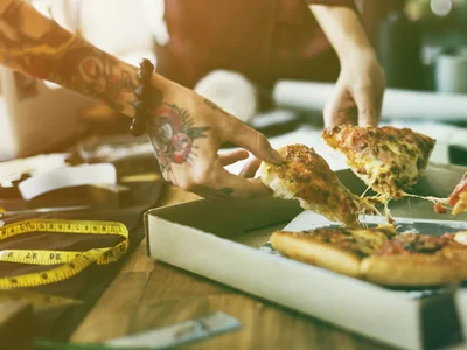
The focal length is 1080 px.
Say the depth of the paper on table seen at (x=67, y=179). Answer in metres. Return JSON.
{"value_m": 1.435}
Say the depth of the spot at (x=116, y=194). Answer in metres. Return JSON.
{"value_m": 1.354}
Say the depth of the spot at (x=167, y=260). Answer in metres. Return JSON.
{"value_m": 1.077}
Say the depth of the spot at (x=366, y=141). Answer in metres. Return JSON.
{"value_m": 1.312}
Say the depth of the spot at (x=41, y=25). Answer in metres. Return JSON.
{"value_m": 1.134}
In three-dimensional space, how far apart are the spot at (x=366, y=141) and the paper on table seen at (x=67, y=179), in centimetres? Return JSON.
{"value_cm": 41.8}
